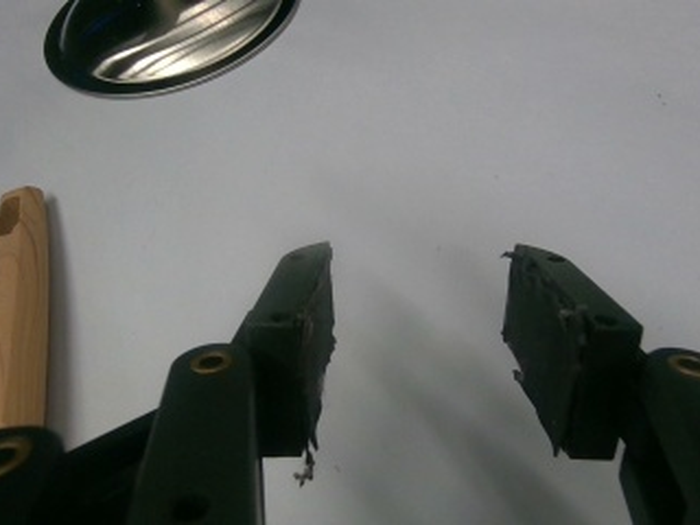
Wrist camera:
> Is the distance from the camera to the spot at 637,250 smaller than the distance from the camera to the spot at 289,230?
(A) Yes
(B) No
(A)
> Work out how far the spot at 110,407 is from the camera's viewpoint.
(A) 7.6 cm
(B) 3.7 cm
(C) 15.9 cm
(C)
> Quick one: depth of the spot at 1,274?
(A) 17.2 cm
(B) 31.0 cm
(A)
